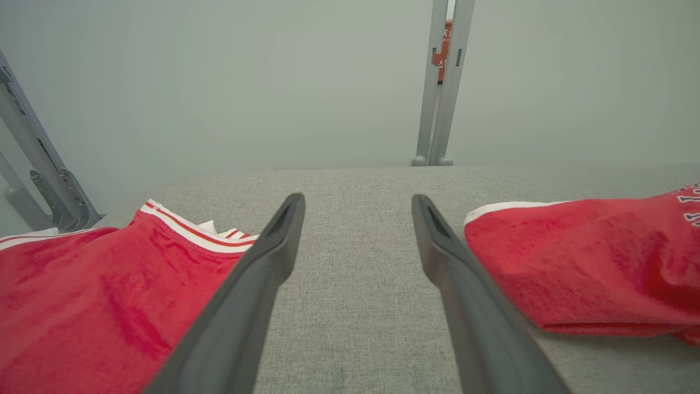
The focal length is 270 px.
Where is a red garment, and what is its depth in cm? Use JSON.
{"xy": [591, 260], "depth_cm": 16.7}
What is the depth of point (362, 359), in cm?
17.4
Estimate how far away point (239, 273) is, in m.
0.07
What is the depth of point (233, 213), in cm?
31.2
